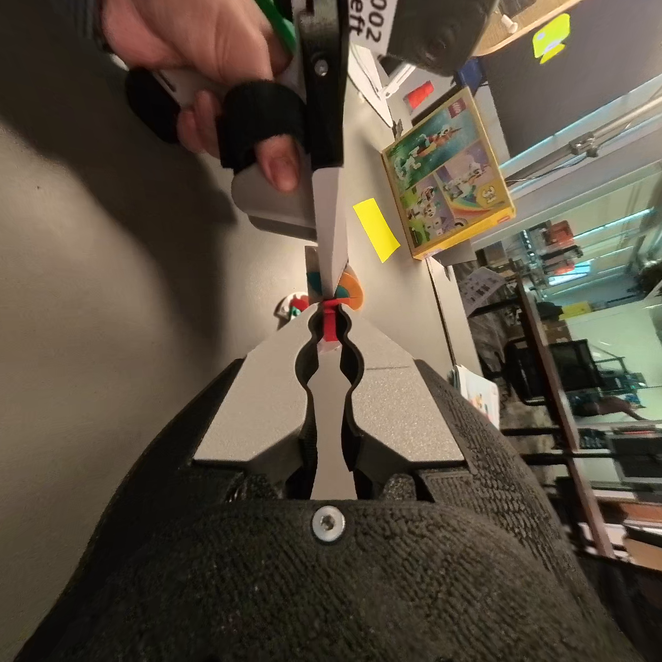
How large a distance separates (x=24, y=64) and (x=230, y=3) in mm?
96

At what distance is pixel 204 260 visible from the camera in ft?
0.533

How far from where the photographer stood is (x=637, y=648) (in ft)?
3.979

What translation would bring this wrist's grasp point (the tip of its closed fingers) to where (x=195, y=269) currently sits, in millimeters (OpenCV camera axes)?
(-76, -21, 4)

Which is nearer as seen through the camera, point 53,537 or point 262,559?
point 262,559

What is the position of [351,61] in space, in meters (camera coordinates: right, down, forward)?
(0.035, -0.466, 0.481)

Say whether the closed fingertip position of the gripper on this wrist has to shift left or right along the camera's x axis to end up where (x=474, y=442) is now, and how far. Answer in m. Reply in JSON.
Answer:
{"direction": "right", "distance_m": 0.036}

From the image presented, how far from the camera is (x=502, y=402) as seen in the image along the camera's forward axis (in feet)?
9.519

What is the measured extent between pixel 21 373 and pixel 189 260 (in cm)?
8.5

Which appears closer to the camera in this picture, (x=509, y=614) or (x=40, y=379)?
(x=509, y=614)

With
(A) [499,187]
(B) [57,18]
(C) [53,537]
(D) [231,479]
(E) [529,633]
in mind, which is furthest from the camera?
(A) [499,187]

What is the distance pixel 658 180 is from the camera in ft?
13.678

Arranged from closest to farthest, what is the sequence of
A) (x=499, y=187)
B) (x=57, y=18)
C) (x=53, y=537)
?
(x=53, y=537)
(x=57, y=18)
(x=499, y=187)

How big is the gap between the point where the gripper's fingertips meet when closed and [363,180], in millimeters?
304

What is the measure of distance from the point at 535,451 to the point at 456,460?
19.336ft

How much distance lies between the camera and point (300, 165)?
138 mm

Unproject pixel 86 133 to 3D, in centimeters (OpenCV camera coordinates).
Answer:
(-11.8, -9.5, 13.4)

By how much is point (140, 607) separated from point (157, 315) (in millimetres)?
120

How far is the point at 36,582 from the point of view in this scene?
86 millimetres

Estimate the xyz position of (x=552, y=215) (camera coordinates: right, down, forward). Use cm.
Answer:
(354.6, -184.9, 443.9)

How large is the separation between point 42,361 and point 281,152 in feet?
0.422

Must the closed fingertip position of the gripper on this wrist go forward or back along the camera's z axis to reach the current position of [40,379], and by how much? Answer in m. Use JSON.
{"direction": "back", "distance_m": 0.054}

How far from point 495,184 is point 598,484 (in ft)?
20.998

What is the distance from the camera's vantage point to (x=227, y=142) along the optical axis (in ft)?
0.447

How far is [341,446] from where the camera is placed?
20.4 cm

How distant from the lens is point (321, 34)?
0.112m

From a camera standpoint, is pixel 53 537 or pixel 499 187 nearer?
pixel 53 537
